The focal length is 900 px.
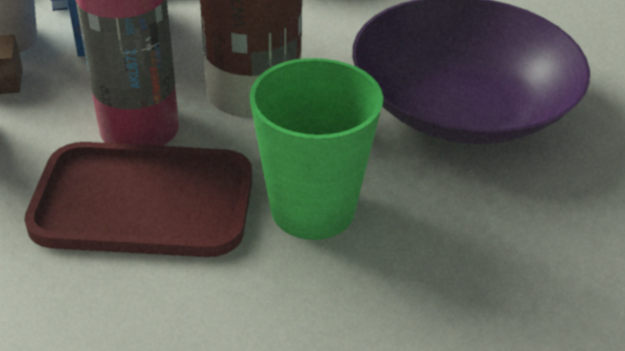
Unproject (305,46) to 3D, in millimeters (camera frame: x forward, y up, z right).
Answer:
(776, 111, -6)

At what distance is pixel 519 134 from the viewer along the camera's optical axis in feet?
2.08

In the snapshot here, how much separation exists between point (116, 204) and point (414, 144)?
224 millimetres

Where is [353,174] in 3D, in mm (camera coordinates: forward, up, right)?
(567, 1, 26)

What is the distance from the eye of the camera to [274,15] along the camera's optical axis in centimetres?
64.4

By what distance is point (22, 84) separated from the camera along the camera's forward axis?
72.6 cm

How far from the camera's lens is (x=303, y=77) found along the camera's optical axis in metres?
0.59

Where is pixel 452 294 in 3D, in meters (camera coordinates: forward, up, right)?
(0.571, -0.076, 0.089)

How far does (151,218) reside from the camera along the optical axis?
0.61 m

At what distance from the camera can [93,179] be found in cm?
64.0

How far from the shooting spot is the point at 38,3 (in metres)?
0.82

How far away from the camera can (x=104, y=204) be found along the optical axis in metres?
0.62

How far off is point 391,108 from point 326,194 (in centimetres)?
10.7

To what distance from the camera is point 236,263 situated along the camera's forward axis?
23.12 inches
